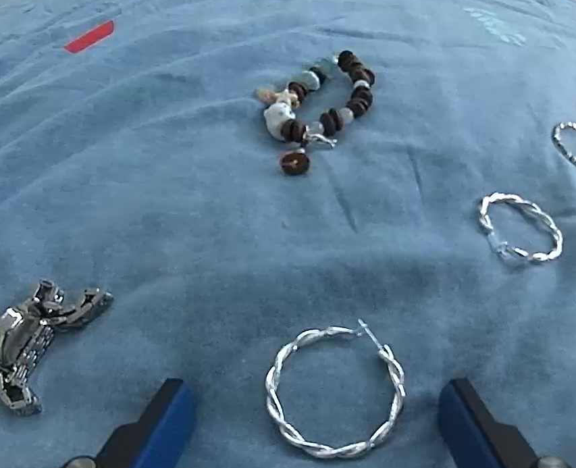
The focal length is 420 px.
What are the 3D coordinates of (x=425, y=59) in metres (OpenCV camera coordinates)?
(0.084, -0.112, 0.236)

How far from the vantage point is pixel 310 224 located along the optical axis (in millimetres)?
145

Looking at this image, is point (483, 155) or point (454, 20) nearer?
point (483, 155)

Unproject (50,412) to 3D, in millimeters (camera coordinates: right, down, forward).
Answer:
(-74, 52, 104)

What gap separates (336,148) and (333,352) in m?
0.09

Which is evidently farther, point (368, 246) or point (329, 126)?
point (329, 126)

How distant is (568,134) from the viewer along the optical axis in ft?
0.64

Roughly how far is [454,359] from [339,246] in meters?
0.05

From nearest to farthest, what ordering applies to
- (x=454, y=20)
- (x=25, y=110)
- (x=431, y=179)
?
(x=431, y=179), (x=25, y=110), (x=454, y=20)

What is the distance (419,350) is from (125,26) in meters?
0.30

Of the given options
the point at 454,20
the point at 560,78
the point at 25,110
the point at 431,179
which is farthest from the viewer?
the point at 454,20

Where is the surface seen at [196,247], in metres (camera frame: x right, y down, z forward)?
(-0.031, 0.004, 0.139)

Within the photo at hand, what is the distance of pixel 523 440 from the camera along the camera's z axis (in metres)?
0.07

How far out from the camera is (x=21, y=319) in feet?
0.38

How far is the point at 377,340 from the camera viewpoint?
12.0cm

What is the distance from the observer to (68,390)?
0.356ft

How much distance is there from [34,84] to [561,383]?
12.13 inches

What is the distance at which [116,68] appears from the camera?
21.8cm

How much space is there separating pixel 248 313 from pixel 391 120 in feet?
0.38

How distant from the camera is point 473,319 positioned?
12.4 centimetres

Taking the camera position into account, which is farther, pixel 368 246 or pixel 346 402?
pixel 368 246

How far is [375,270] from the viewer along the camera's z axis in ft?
0.44
